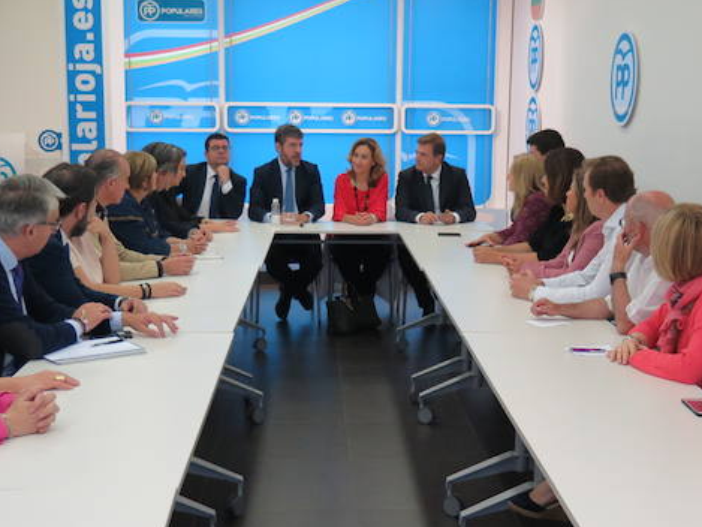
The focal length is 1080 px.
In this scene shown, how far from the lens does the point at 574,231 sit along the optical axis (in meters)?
5.57

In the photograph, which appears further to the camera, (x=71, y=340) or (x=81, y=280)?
(x=81, y=280)

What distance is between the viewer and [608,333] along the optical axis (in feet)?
14.2

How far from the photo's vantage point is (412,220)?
8274 mm

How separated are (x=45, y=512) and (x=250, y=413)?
3.24 m

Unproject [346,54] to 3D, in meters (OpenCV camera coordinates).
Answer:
(-0.05, -2.17, 11.37)

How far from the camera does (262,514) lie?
14.4 ft

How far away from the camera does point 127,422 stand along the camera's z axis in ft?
9.88

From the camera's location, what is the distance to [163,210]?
7.24 meters

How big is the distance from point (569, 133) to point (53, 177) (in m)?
5.32

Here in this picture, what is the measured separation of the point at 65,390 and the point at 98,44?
6.27 m

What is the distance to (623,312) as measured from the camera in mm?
4435

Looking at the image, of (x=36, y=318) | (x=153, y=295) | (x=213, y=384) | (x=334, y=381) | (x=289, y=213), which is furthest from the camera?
(x=289, y=213)

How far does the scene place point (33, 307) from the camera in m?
4.26

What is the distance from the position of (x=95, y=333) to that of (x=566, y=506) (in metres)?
2.36

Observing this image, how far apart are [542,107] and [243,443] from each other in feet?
18.6

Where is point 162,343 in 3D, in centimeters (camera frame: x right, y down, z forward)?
(-71, 30, 405)

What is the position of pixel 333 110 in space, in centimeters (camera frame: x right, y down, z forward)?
(-19, -161, 1143)

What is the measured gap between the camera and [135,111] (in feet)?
37.0

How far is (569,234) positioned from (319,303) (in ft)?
8.99

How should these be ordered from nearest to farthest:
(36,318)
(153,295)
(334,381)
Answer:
1. (36,318)
2. (153,295)
3. (334,381)

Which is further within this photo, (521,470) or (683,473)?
(521,470)

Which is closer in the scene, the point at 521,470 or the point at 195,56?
the point at 521,470
